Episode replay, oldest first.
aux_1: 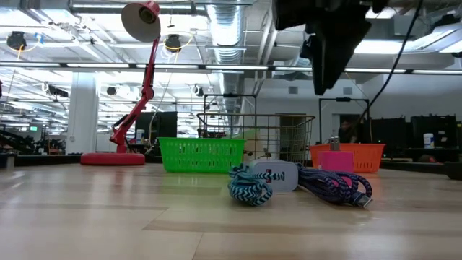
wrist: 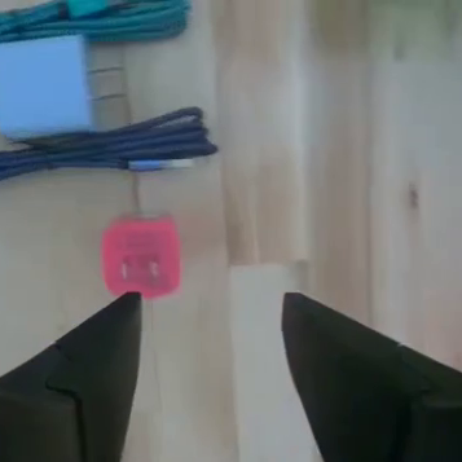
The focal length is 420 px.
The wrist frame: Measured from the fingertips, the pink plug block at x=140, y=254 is 8cm away.
